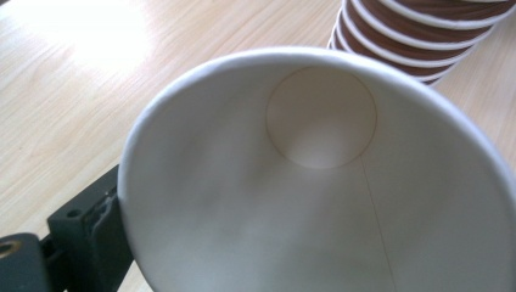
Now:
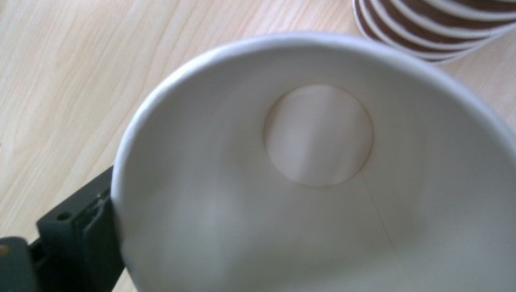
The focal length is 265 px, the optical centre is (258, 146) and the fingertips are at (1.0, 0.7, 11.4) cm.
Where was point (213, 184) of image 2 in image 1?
[217, 176]
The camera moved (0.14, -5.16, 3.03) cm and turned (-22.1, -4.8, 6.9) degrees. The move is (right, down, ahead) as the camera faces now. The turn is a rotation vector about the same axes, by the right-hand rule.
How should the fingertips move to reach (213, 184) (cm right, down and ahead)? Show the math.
In image 1: (217, 176)
Lens distortion: small
Corrected for the turn = (217, 176) rotated by (22.1, 4.8, -6.9) degrees = (237, 76)
Disparity in y = 76 - 184 = -108 px
Pixels from centre = 76 - 146 = -70 px
Depth = (focal length · move down - pixels from centre · move ahead) / disparity = (265 · (-5.16) - (-70) · 3.03) / (-108) = (-1367.4 - (-212.1)) / (-108) = -1155.3 / (-108) = 10.7 cm
Right of the camera = (x - centre x) · depth / focal length = (213 - 258) · 10.7 / 265 = -1.8 cm
Down from the camera = (y - centre y) · depth / focal length = (184 - 146) · 10.7 / 265 = 1.5 cm
Offset = (right, down, depth) - fingertips = (-1.8, 1.5, 10.7) - (1.0, 0.7, 11.4) = (-2.8, 0.8, -0.7) cm
If I closed now, would that point be between the fingertips? maybe
